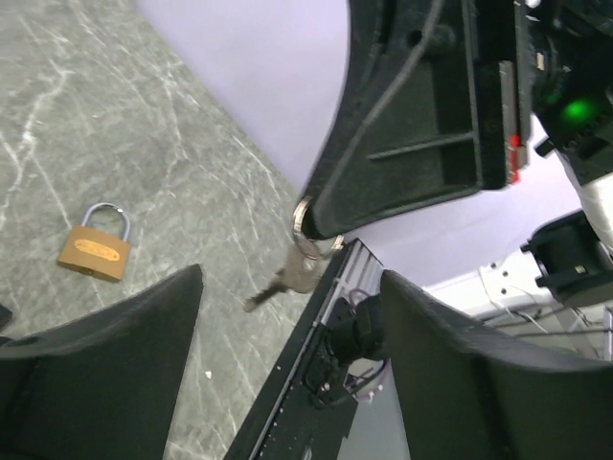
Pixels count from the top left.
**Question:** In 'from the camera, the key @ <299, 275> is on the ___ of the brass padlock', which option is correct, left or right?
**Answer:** Right.

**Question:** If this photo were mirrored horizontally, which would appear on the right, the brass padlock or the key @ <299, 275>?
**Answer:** The brass padlock.

